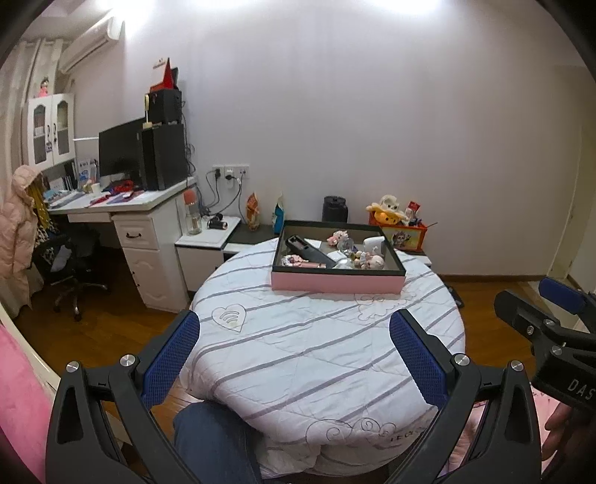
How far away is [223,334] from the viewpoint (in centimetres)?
35.8

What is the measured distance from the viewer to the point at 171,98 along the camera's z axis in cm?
98.5

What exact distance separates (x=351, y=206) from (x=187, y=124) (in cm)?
122.5

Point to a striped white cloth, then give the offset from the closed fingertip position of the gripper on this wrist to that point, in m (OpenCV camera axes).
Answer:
(316,353), offset (0.039, 0.138, 0.205)

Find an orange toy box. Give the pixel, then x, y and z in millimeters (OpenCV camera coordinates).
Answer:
(403,234), at (645, -60, 1222)

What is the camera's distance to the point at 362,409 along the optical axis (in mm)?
241

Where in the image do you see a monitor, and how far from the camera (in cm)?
[123,156], 120.6 cm

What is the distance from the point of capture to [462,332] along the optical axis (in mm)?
345

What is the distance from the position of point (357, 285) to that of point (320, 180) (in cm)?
104.0

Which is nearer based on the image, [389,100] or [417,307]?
[417,307]

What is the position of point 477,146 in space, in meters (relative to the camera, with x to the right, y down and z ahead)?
(1.311, -0.696, 1.117)

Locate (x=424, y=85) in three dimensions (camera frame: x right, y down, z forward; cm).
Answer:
(83.5, -101.2, 100.6)

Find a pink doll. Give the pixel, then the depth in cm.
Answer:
(373, 261), 50.5 cm

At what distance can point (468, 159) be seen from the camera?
1.173 m

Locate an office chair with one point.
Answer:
(71, 268)

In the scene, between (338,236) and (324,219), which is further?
(324,219)

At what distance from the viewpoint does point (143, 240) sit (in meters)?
1.033

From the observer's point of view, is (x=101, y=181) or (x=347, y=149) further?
(x=101, y=181)

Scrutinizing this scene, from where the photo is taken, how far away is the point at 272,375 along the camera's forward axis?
295 mm

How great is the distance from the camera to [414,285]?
48.5 centimetres

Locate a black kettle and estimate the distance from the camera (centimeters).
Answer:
(334, 208), 129.2 centimeters

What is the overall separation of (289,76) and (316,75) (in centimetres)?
15.4

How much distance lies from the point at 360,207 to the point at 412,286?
1.024 m
